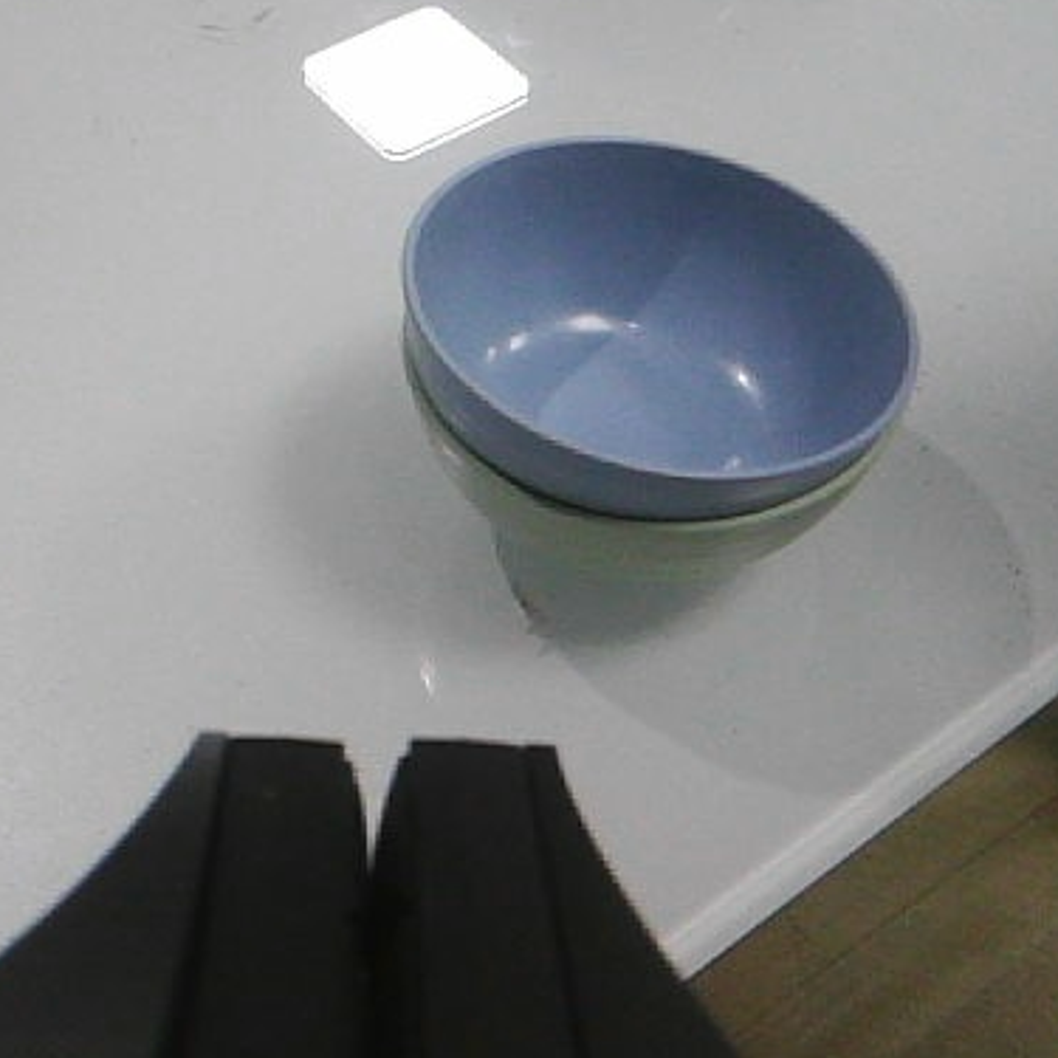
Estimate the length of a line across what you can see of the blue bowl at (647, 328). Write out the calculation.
Actual size ≈ 13.3 cm
Edge pixels: (407, 330), (912, 330)
Size in the image = 912 - 407 = 505 px
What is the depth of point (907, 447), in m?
0.419
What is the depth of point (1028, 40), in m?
0.543
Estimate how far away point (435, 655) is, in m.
0.379
